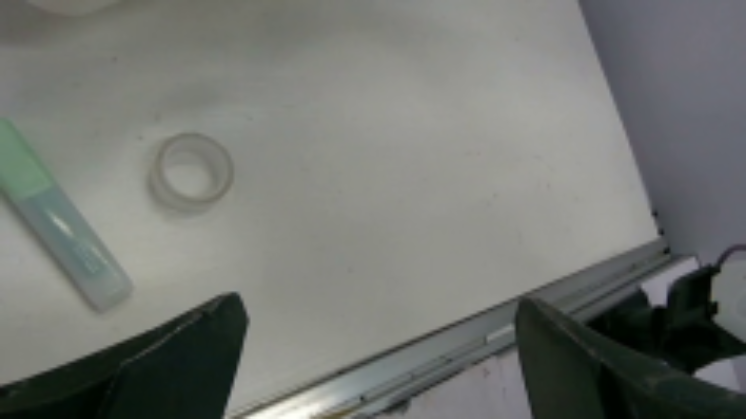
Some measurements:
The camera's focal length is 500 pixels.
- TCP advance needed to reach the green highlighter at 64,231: 10 centimetres
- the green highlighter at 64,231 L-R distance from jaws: Left 18 centimetres
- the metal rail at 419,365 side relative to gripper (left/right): Right
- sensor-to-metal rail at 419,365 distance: 42 centimetres
